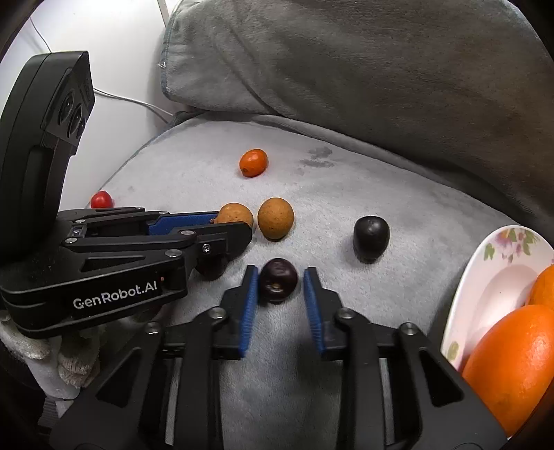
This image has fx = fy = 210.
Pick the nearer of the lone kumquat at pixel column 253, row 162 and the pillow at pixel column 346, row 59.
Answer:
I'd say the pillow.
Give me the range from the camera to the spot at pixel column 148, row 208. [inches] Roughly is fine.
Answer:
Around 8 inches.
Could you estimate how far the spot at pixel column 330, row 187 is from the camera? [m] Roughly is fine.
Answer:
I'd say 0.17 metres.
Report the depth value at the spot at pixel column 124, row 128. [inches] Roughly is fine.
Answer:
That's 10 inches.
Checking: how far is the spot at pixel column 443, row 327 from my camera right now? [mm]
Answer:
That's 87 millimetres.
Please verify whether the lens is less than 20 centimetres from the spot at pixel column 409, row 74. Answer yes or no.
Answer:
yes
